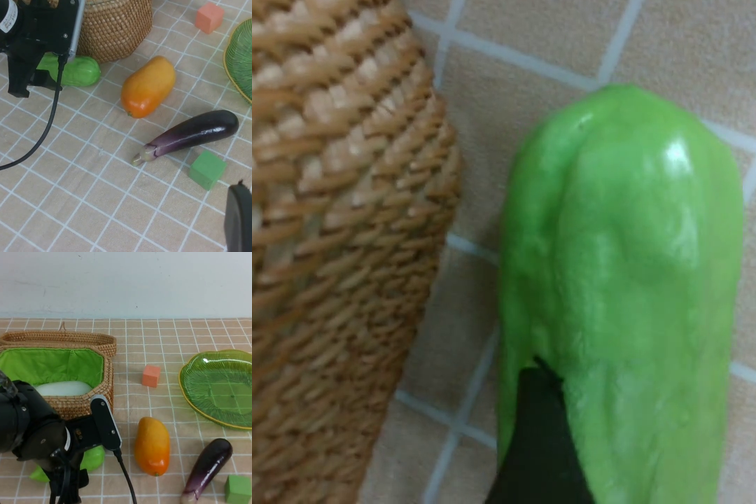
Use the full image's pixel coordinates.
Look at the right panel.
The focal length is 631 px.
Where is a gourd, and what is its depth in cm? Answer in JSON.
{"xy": [626, 280], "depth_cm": 10.4}
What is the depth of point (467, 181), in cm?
16.1
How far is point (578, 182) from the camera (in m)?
0.10
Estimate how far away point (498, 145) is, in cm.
15.8
